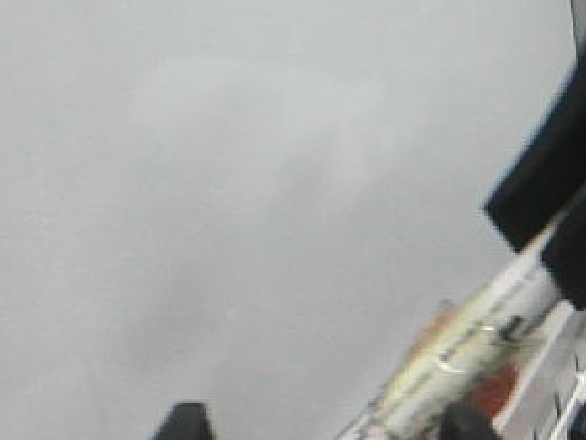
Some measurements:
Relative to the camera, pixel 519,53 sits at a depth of 505 mm.
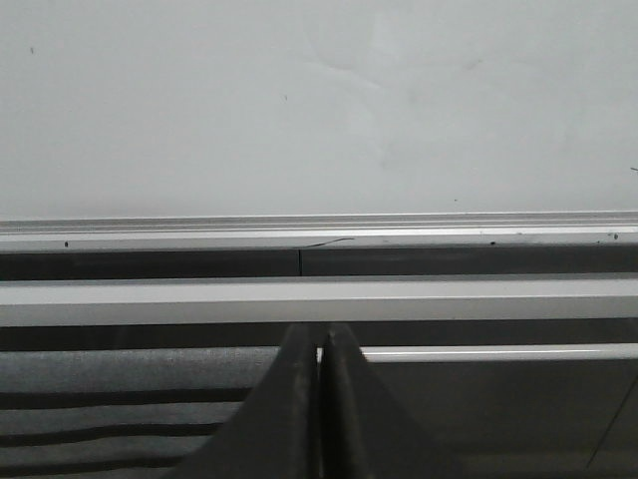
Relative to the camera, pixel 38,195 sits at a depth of 243 mm.
